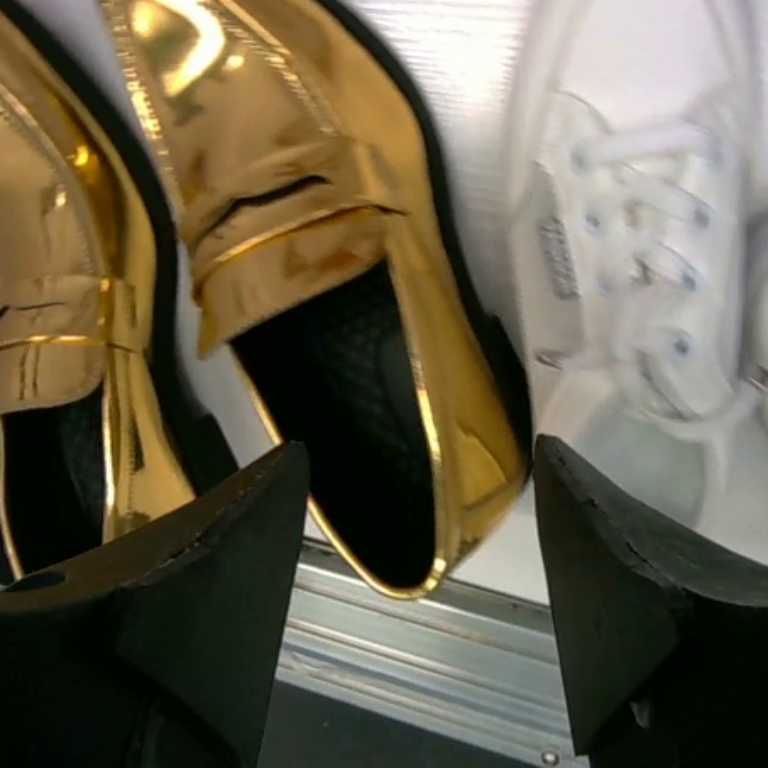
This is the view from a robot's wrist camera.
(1) Listing them right to left as the camera sees them, which should I name first, the white sneaker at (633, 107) or the gold loafer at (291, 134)?
(A) the gold loafer
(B) the white sneaker
Solution: B
(2) If I'm facing the camera, should I look to my left or right of the gold loafer to find the white sneaker?
(A) right
(B) left
Solution: B
